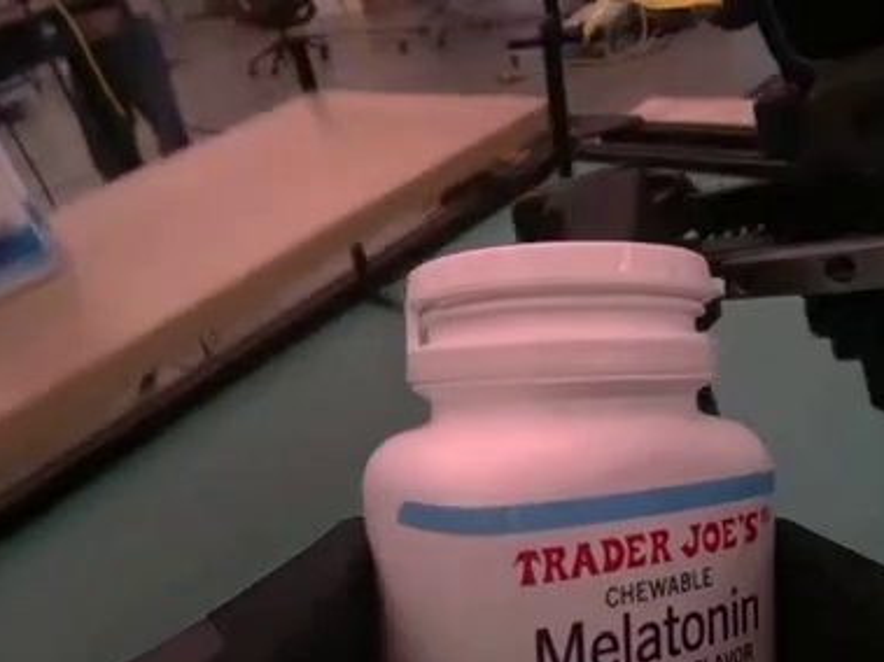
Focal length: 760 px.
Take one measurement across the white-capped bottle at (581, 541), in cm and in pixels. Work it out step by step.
Real size ≈ 4.8 cm
Edges: (375, 546), (771, 538)
Apparent size = √((771 − 375)² + (546 − 538)²) = 396 px
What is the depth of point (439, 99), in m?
0.40
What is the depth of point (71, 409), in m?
0.23
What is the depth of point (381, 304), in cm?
55.0
